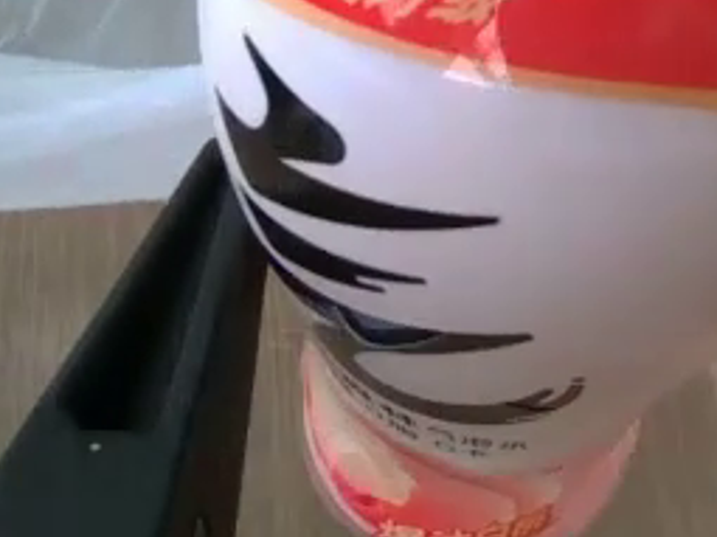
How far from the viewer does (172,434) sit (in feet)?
0.283

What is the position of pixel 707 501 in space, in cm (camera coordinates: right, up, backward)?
(16.8, -11.2, -44.2)

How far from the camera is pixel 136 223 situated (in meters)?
0.344

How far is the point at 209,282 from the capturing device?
101 mm

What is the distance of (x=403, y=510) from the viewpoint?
0.138 meters

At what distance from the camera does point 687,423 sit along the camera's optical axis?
45.0 centimetres

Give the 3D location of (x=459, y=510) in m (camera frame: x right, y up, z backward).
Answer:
(0.014, -0.034, -0.132)

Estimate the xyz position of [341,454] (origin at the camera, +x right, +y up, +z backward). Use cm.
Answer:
(-0.2, -2.7, -13.8)

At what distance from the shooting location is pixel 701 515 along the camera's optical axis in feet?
1.450

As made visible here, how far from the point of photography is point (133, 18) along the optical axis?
34.9cm

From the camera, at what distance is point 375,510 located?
5.61 inches

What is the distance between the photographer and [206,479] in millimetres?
91
